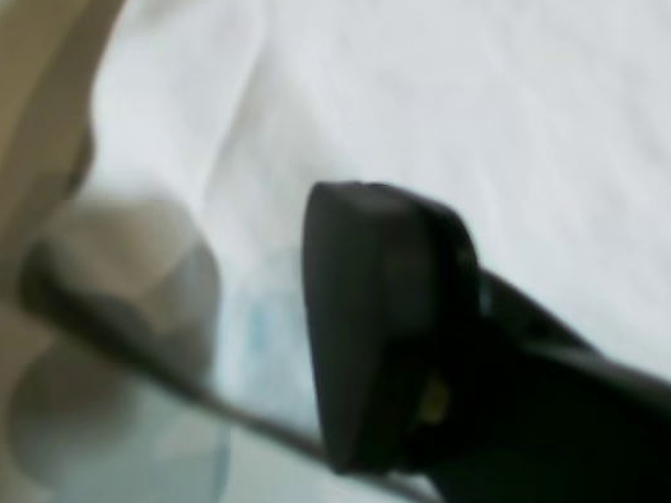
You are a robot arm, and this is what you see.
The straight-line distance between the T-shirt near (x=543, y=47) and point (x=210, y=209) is 13.2 cm.
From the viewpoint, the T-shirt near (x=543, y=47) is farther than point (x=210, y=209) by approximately 8.5 cm.
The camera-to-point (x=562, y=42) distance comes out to 23.7 cm.
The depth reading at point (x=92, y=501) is 11.2 cm.
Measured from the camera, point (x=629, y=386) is 7.0 cm away.
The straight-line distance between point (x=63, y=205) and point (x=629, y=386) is 9.9 cm.
